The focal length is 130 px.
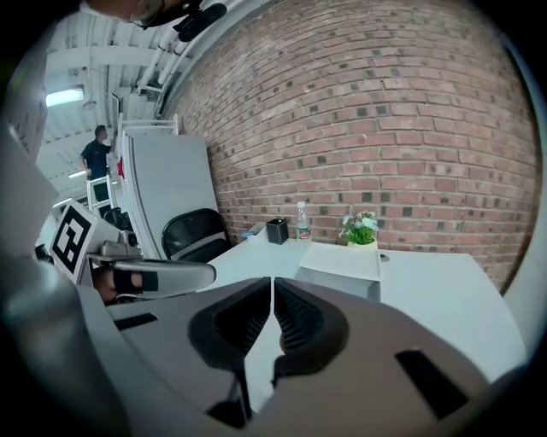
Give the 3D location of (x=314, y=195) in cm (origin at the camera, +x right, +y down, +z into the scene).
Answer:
(19.3, -9.5, 60.3)

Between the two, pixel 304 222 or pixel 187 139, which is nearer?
pixel 304 222

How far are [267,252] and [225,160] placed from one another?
2.325ft

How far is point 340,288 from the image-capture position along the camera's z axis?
33.5cm

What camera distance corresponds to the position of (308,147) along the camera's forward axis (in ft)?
1.788

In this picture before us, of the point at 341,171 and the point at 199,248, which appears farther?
the point at 199,248

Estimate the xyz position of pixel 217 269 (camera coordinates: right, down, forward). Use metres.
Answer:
(-0.257, 0.249, 0.534)

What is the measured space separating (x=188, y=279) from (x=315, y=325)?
0.394 feet

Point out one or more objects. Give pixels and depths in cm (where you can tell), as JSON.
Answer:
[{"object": "water bottle", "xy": [302, 222]}, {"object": "black holder", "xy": [276, 230], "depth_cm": 66.6}, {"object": "box", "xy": [341, 260], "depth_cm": 36.9}, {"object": "black chair", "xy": [196, 235], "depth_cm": 74.6}]

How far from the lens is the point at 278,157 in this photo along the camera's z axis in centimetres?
64.5

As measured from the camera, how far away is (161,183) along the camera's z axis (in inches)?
23.64

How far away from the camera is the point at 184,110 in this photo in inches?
40.16

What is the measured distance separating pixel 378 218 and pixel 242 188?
79.1cm

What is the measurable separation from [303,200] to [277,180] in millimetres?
181

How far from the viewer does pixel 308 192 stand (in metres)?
0.614

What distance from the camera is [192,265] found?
11.4cm

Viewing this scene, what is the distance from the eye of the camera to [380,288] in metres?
0.236

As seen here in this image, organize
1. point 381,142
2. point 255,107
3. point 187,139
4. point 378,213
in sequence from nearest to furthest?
point 381,142 → point 378,213 → point 255,107 → point 187,139
